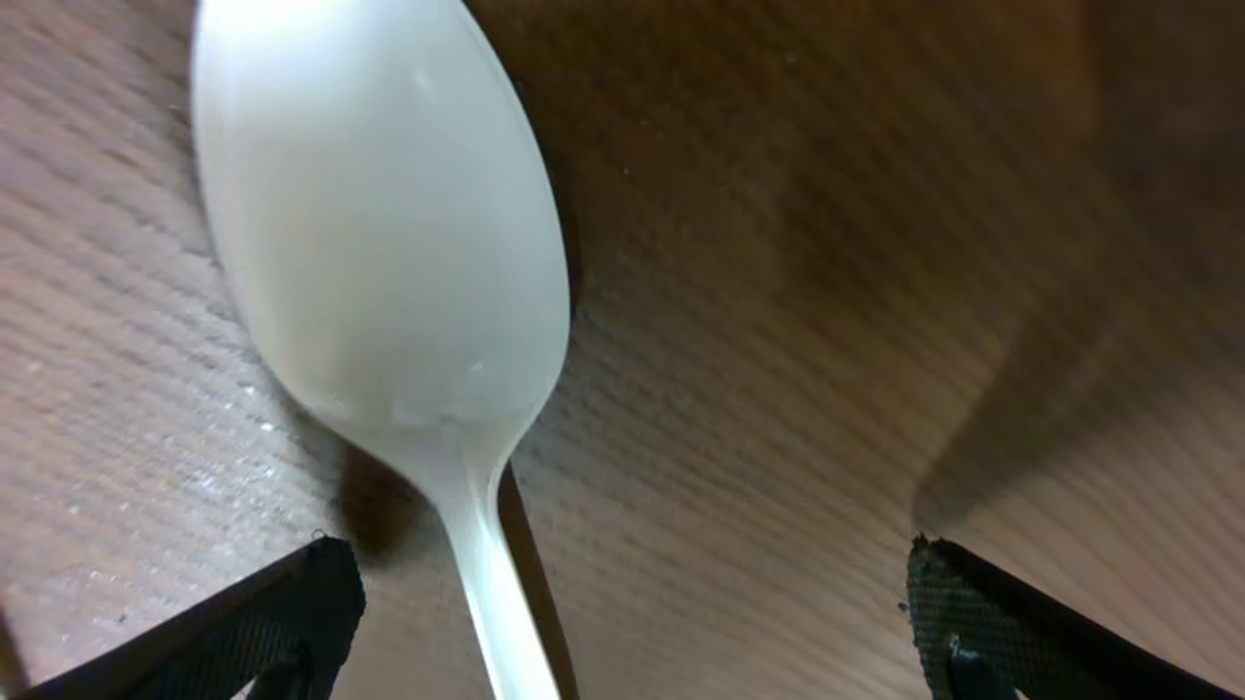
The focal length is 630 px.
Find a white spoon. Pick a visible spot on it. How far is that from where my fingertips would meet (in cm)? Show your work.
Where the fingertips would meet: pixel (621, 574), depth ~ 9.5 cm
White spoon: pixel (378, 195), depth ~ 6.8 cm
Ahead = object depth - fingertip depth = 6.8 - 9.5 = -2.7 cm
Right of the fingertips ~ -2.6 cm
Down from the fingertips ~ -5.0 cm
Total distance = sqrt(ahead**2 + right**2 + down**2) = sqrt((-2.7)**2 + (-2.6)**2 + (-5.0)**2) = 6.2 cm
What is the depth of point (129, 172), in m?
0.066
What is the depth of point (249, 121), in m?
0.063
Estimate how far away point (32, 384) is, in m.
0.079
